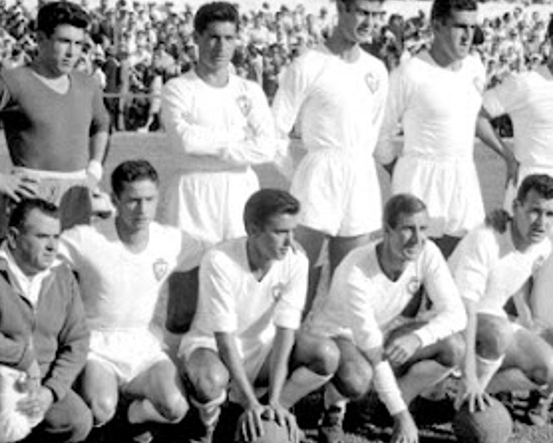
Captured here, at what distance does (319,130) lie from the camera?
24.2 feet

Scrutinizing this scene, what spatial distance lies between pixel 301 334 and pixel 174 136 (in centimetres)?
116

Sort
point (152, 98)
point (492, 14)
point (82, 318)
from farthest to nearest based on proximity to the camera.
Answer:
1. point (492, 14)
2. point (152, 98)
3. point (82, 318)

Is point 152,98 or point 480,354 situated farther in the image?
point 152,98

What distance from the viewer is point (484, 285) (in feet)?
23.1

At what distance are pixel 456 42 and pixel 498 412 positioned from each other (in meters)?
1.96

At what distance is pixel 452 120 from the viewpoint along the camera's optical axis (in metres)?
7.57

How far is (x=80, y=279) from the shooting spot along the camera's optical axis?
6632 millimetres

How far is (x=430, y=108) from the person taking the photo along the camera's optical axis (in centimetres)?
755

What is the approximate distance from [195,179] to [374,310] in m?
1.07

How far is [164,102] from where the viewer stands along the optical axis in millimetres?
7164

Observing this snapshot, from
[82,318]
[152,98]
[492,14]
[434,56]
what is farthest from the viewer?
[492,14]

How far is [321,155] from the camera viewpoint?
741 cm

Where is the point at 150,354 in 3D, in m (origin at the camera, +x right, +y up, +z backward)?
(-0.55, -0.58, -6.62)

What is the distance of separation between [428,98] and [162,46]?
63.9 feet

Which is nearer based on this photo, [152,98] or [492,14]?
[152,98]

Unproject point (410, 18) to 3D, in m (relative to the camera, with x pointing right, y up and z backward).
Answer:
(2.85, 4.31, -31.89)

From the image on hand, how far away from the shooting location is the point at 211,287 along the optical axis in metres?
6.45

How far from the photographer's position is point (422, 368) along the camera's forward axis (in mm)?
6810

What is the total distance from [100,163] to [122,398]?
54.3 inches

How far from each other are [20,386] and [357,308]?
1548 millimetres

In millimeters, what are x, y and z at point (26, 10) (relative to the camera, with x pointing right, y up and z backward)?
(-4769, 4028, -28894)

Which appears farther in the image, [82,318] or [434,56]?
[434,56]
